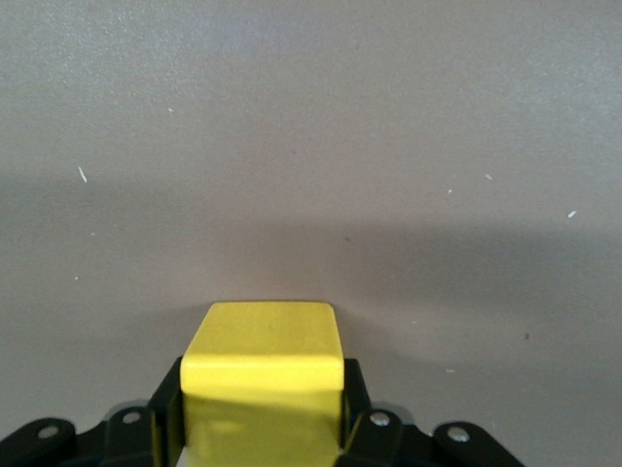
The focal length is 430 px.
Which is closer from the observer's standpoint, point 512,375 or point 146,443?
point 146,443

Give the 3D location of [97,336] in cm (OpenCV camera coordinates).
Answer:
(-8.9, 4.3, 17.6)

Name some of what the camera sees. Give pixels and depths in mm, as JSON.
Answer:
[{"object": "block", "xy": [260, 385], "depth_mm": 127}]

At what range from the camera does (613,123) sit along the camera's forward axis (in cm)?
16.1

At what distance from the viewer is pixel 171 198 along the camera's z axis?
0.541ft

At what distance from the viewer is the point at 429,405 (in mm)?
183

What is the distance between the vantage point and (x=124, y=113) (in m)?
0.158

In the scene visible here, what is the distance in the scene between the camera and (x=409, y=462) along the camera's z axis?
106 mm

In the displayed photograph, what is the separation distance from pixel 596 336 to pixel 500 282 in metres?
0.047

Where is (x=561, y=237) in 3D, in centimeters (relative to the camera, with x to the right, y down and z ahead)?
(9.8, 0.2, 16.9)

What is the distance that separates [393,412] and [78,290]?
5.20 inches

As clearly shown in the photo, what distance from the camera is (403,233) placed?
168 mm

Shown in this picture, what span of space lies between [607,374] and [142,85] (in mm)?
220

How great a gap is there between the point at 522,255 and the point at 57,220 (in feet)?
0.607

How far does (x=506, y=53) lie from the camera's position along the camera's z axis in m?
0.156

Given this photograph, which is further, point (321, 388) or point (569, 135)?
point (569, 135)

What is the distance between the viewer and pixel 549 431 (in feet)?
0.609

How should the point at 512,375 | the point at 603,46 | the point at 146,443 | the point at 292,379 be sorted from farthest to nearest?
the point at 512,375
the point at 603,46
the point at 292,379
the point at 146,443
